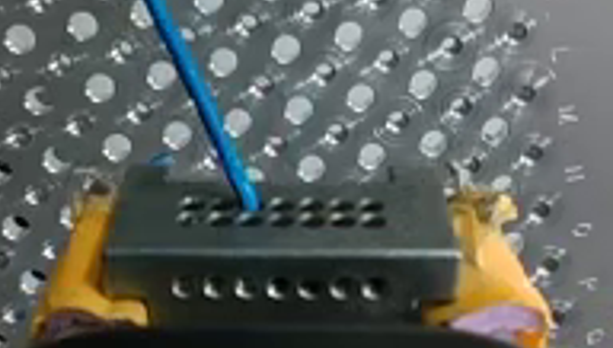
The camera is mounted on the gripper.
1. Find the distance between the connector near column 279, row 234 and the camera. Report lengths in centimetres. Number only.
12.0
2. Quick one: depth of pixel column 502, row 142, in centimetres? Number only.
30.7
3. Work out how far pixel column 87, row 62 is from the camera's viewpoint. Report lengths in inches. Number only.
11.7
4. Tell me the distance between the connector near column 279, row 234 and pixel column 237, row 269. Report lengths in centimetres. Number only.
0.7
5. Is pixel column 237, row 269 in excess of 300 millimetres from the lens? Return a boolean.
false
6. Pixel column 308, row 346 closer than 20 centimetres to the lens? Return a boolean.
true
